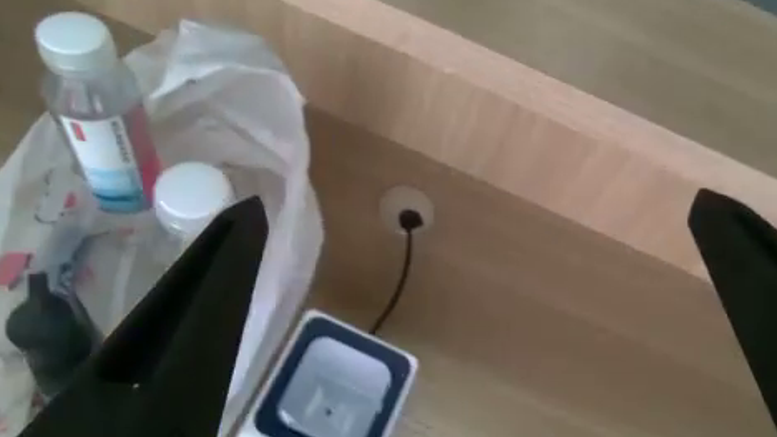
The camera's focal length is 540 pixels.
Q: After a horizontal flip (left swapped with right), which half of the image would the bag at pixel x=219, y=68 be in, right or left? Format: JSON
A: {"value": "right"}
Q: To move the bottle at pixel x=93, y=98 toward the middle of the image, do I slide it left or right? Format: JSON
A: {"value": "right"}
